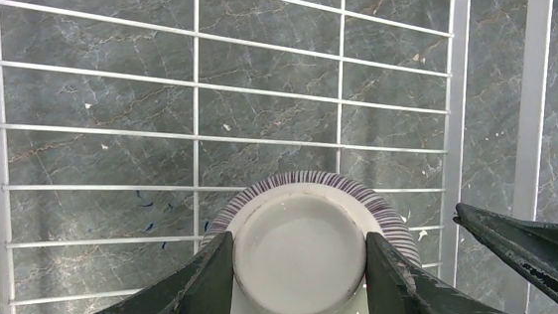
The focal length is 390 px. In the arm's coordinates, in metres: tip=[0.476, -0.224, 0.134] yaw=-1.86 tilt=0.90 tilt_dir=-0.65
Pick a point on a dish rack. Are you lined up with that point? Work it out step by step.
Dish rack: pixel (14, 198)
Where the gripper would land if it went straight down: (299, 238)
Error right in the picture ≈ -0.117 m
Error up in the picture ≈ 0.012 m
Picture right, in the arm's axes = (cos(yaw), sin(yaw)) = (cos(-1.86), sin(-1.86)) = (-0.285, -0.958)
Picture up, in the arm's axes = (-sin(yaw), cos(yaw)) = (0.958, -0.285)
Move = error right · picture right + error up · picture up = -0.117 · (-0.285, -0.958) + 0.012 · (0.958, -0.285) = (0.045, 0.109) m
New position = tip + move = (0.476, -0.224) + (0.045, 0.109) = (0.521, -0.115) m
Distance to move = √(0.045² + 0.109²) = 0.118 m
Lined up (within 0.02 m)? 0.118 ≥ 0.02, so no
